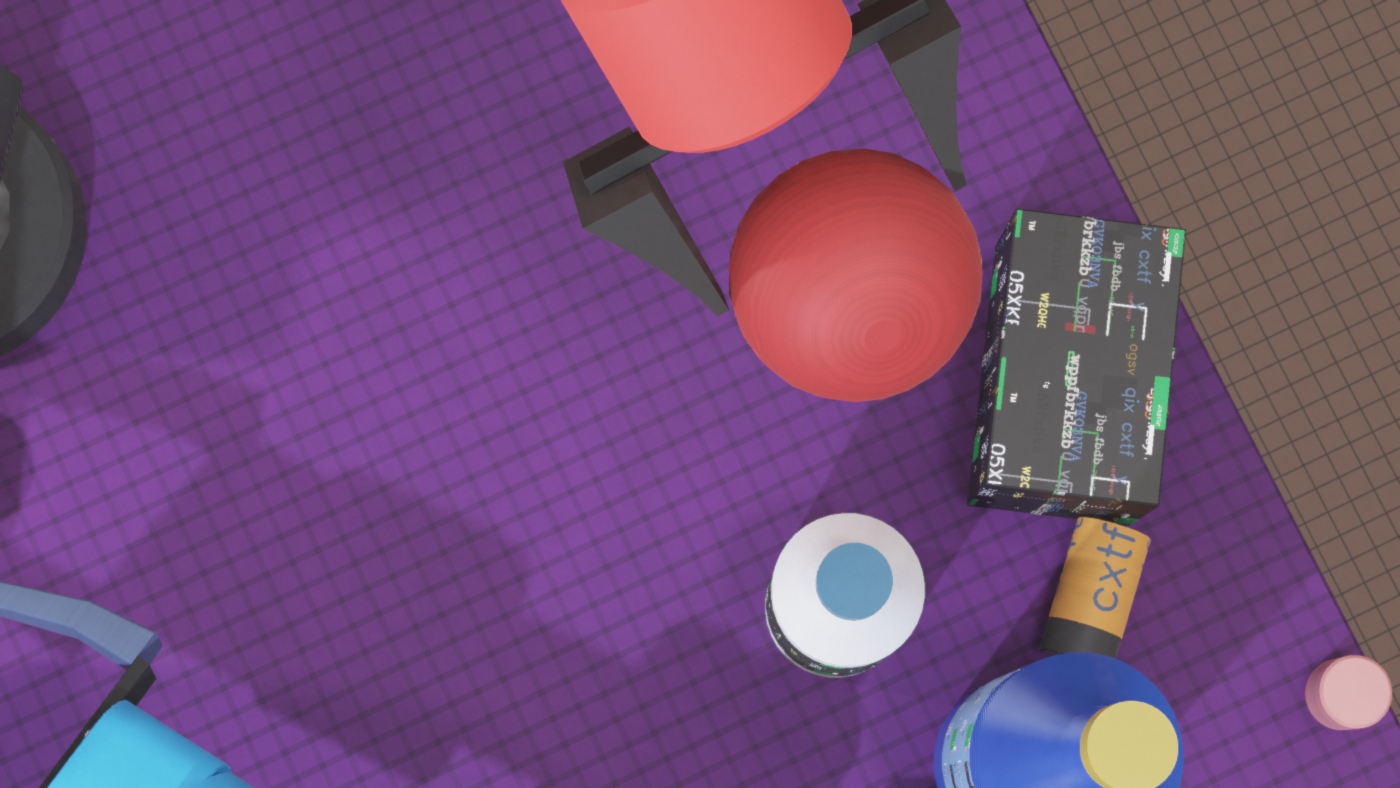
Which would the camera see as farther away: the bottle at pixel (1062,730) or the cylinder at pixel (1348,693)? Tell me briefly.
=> Looks like the cylinder.
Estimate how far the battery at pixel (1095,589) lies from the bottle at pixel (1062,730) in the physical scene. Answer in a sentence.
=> My estimate is 0.220 m.
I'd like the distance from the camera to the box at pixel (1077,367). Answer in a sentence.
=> It's roughly 1.130 m from the lens.
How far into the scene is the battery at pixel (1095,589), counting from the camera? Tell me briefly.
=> Estimated at 1.161 m.
